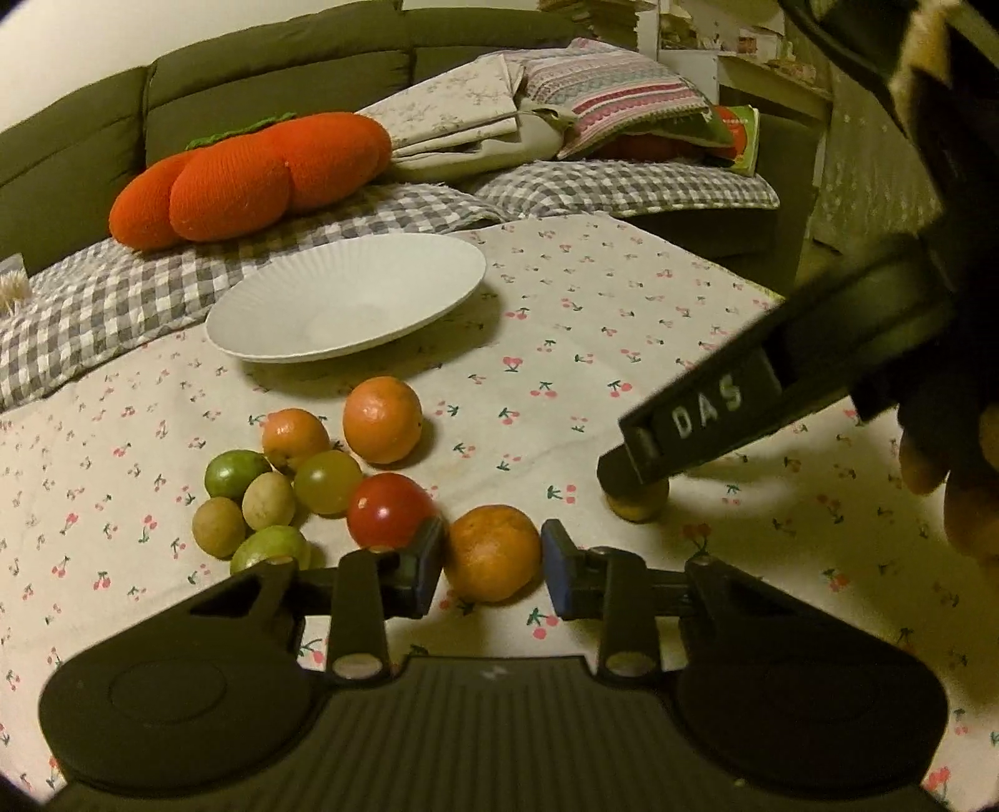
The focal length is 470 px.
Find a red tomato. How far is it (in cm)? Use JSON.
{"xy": [390, 506], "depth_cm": 16.4}
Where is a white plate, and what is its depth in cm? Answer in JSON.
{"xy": [344, 297], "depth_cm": 37.5}
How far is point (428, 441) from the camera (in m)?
0.241
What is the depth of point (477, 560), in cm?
14.7
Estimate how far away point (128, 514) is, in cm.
20.2
